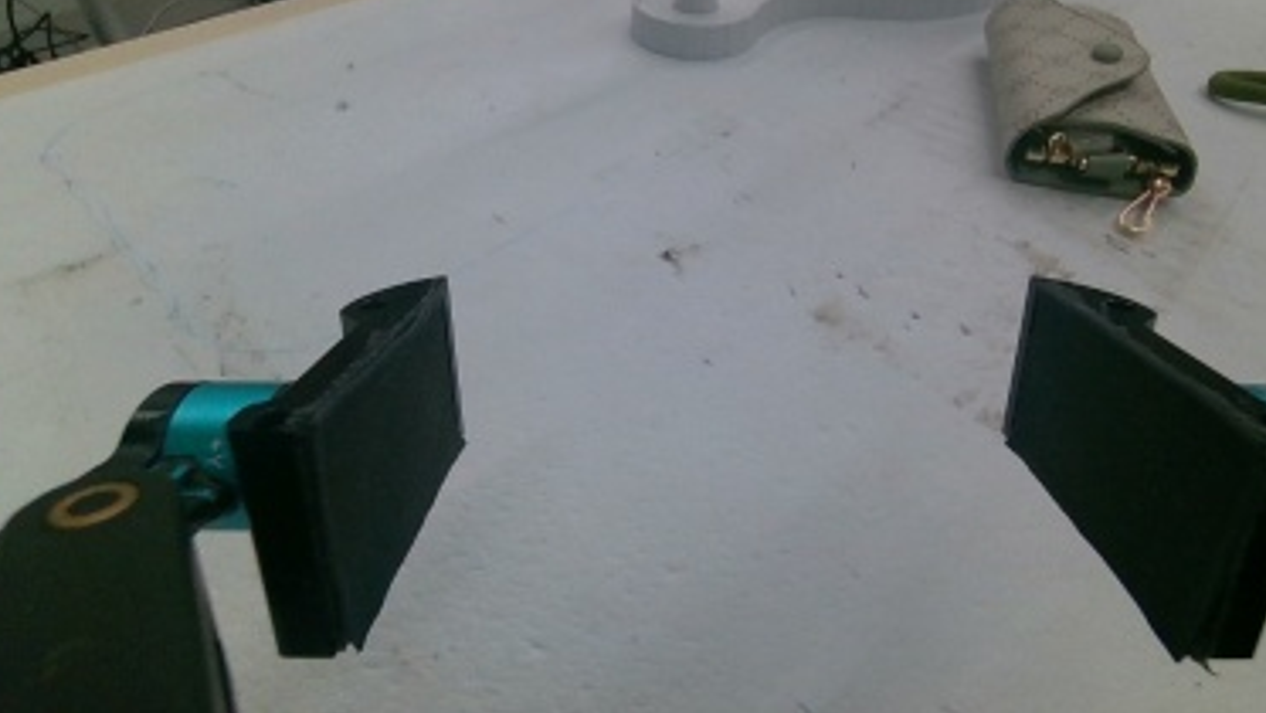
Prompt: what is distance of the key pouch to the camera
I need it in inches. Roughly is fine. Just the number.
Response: 10

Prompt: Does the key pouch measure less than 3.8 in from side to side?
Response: yes

